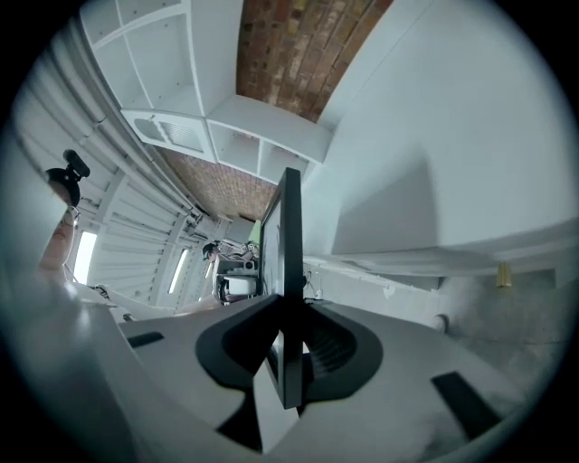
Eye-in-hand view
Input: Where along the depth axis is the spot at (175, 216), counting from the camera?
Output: 261.0 centimetres, roughly.
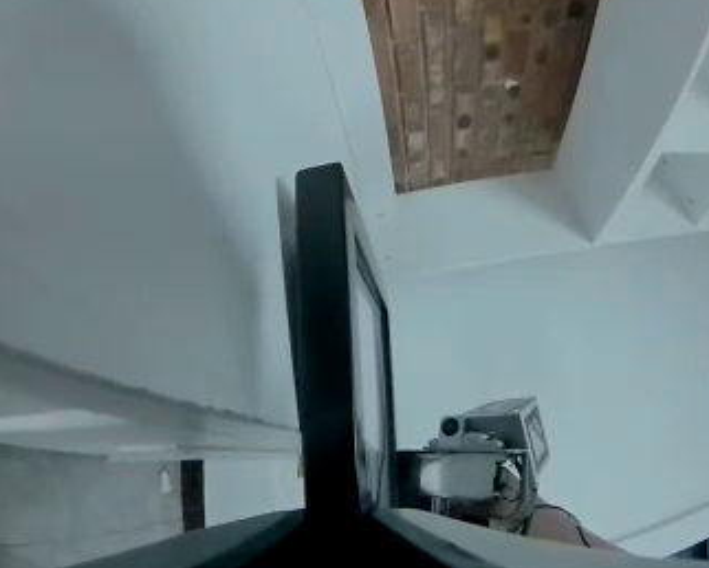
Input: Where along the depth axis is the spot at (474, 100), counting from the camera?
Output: 71.2 centimetres, roughly.
